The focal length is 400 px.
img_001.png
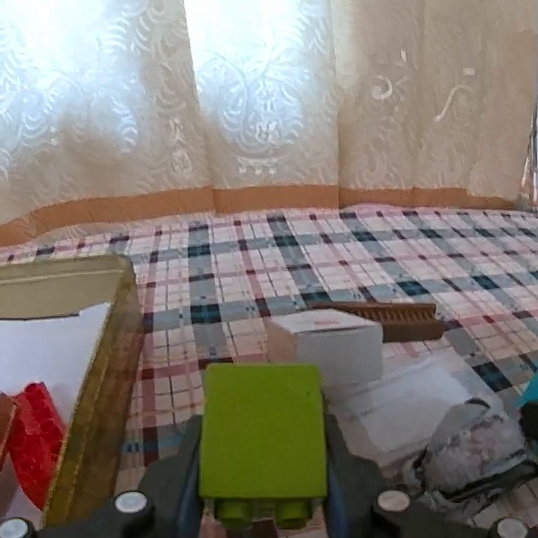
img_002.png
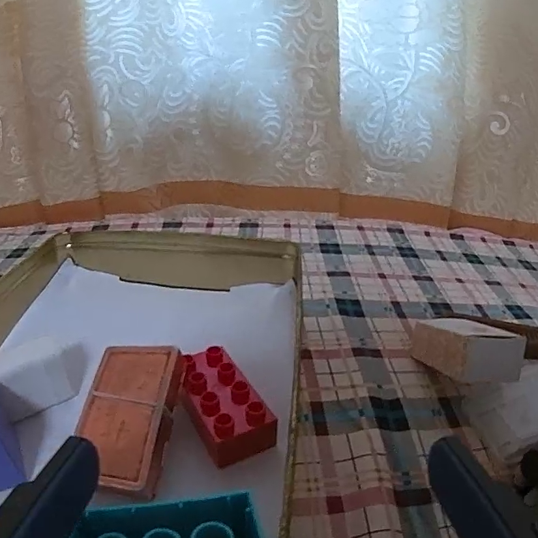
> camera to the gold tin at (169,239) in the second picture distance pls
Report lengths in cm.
29.1
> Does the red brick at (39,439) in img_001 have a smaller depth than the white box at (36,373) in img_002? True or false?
true
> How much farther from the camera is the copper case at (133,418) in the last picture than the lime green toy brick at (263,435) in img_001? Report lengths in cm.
6.8
